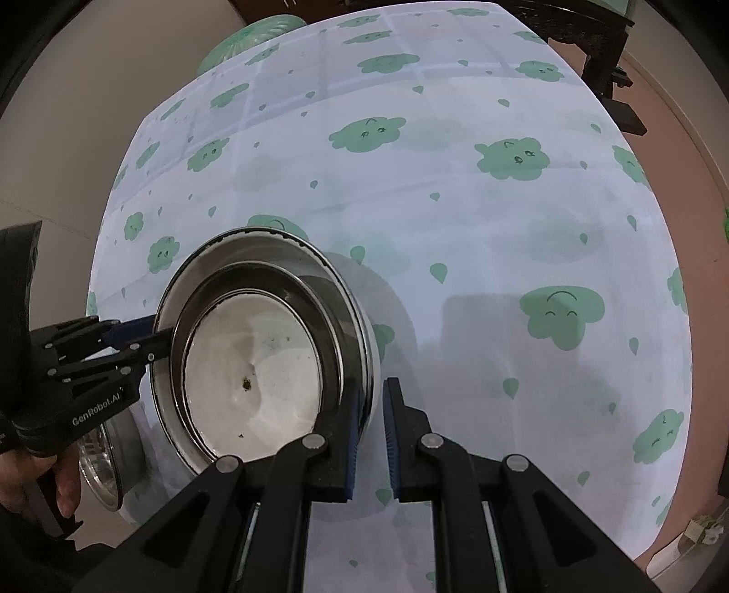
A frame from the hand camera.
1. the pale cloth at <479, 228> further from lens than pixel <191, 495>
yes
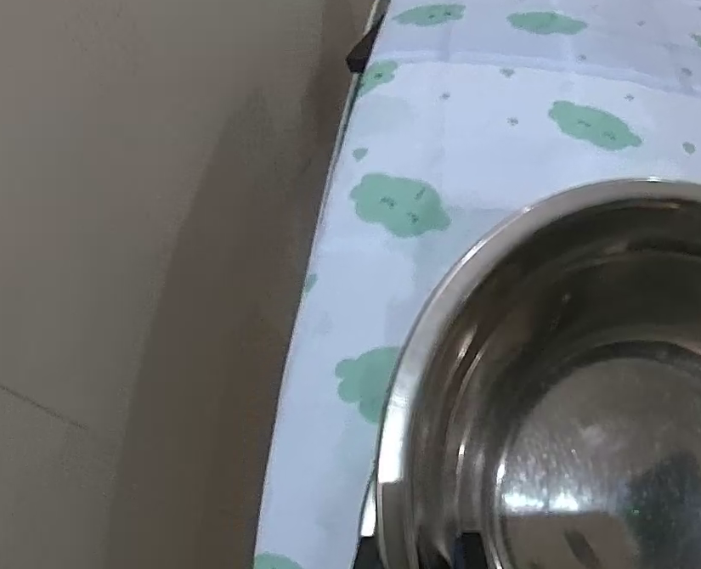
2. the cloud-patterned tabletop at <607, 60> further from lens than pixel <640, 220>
yes
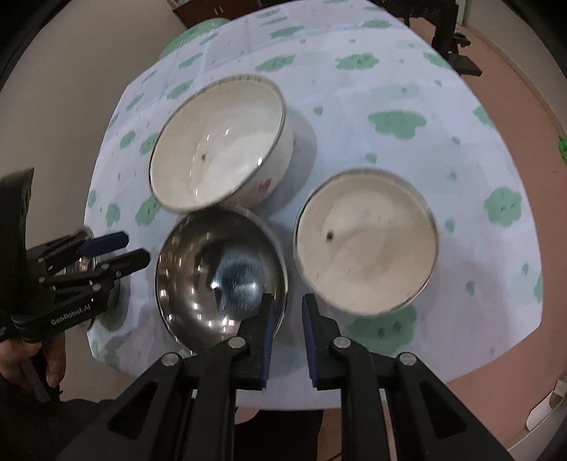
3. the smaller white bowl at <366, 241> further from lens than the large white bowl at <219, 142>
no
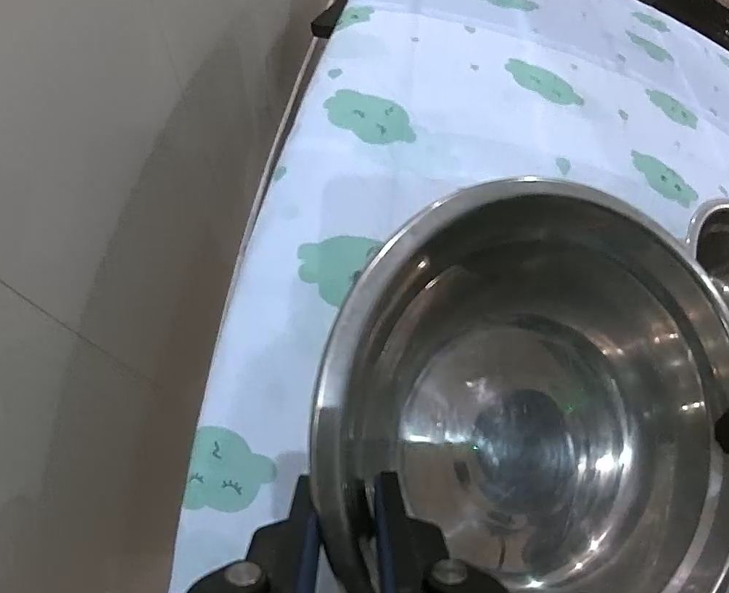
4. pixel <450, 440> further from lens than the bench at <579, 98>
no
